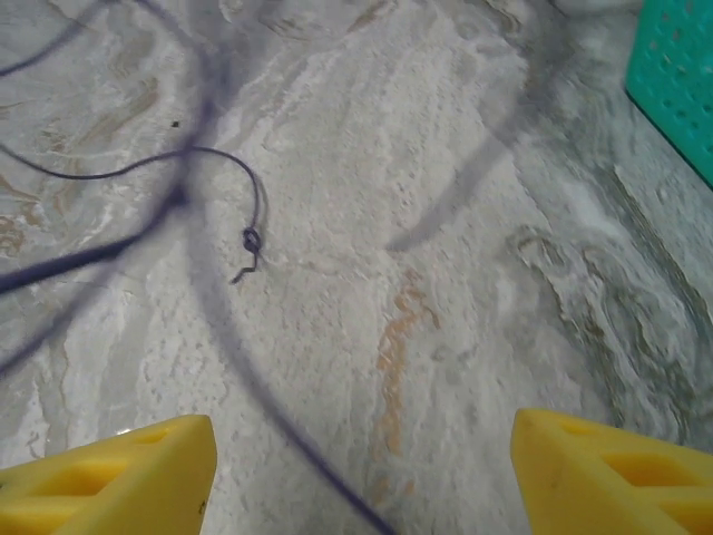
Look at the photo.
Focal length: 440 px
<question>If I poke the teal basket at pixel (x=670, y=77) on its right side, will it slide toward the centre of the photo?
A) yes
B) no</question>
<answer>A</answer>
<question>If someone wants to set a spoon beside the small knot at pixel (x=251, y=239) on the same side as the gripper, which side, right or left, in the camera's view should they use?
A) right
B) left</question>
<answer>A</answer>
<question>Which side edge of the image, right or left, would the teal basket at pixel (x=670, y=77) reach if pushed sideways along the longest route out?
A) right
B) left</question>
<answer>B</answer>
